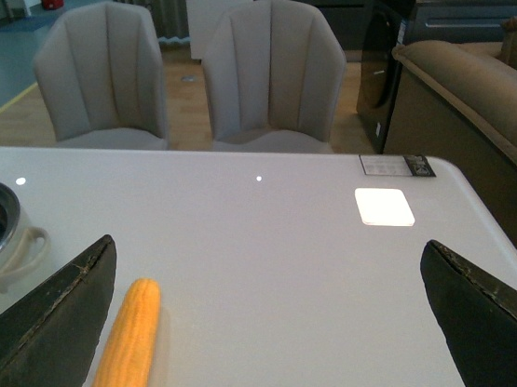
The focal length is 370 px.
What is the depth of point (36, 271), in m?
0.395
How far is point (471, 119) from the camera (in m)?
1.103
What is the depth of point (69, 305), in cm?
7.6
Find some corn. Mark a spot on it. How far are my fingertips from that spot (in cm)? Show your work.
Where the fingertips would meet: at (266, 251), depth ≈ 10.0 cm
Corn: at (130, 337), depth ≈ 38.4 cm
Ahead = object depth - fingertip depth = 38.4 - 10.0 = 28.4 cm
Right of the fingertips ≈ -11.9 cm
Down from the fingertips ≈ 15.4 cm
Straight-line distance = √(ahead² + right² + down²) = √(28.4² + (-11.9)² + 15.4²) = 34.4 cm
